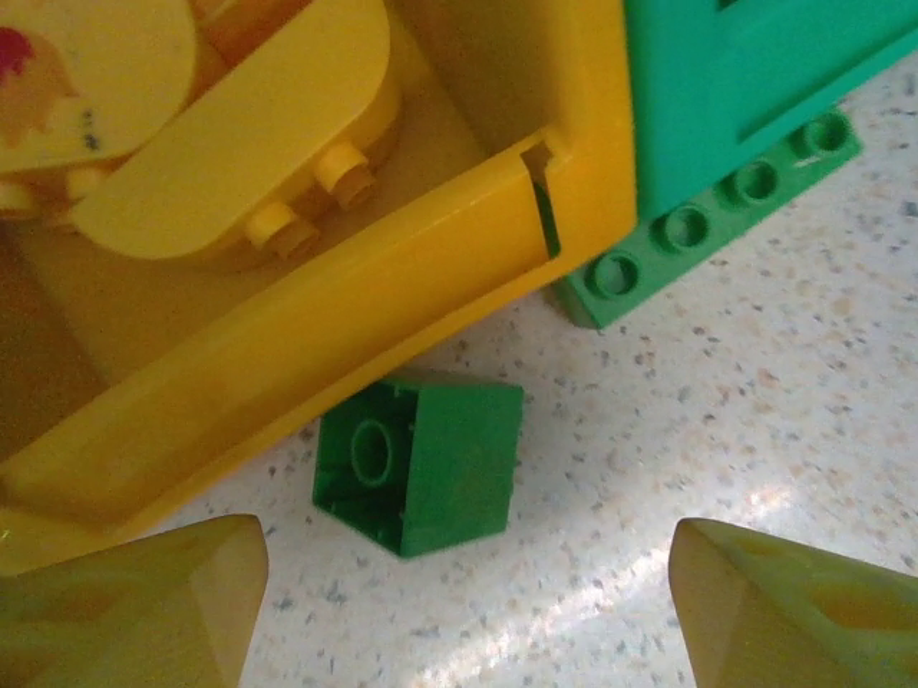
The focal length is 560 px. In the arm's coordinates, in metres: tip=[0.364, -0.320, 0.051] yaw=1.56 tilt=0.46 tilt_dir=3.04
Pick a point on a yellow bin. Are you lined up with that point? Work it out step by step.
Yellow bin: at (151, 373)
Spot straight below the gripper: (463, 522)
Offset right in the image ≈ -0.046 m
Offset up in the image ≈ 0.031 m
Image right, in the arm's axes = (cos(yaw), sin(yaw)) = (cos(1.56), sin(1.56)) = (0.011, 1.000)
Image up, in the arm's axes = (-sin(yaw), cos(yaw)) = (-1.000, 0.011)
Move = offset right × image right + offset up × image up = -0.046 × (0.011, 1.000) + 0.031 × (-1.000, 0.011) = (-0.032, -0.046) m
Goal = tip + move = (0.364, -0.320) + (-0.032, -0.046) = (0.332, -0.366) m
Distance to move = √((-0.032)² + (-0.046)²) = 0.056 m
Lined up (within 0.02 m)? 0.056 ≥ 0.02, so no
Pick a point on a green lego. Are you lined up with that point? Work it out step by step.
Green lego: at (416, 462)
Spot straight below the gripper: (463, 522)
Offset right in the image ≈ -0.008 m
Offset up in the image ≈ 0.014 m
Image right, in the arm's axes = (cos(yaw), sin(yaw)) = (cos(1.56), sin(1.56)) = (0.011, 1.000)
Image up, in the arm's axes = (-sin(yaw), cos(yaw)) = (-1.000, 0.011)
Move = offset right × image right + offset up × image up = -0.008 × (0.011, 1.000) + 0.014 × (-1.000, 0.011) = (-0.014, -0.008) m
Goal = tip + move = (0.364, -0.320) + (-0.014, -0.008) = (0.350, -0.328) m
Distance to move = √((-0.014)² + (-0.008)²) = 0.016 m
Lined up (within 0.02 m)? 0.016 < 0.02, so yes
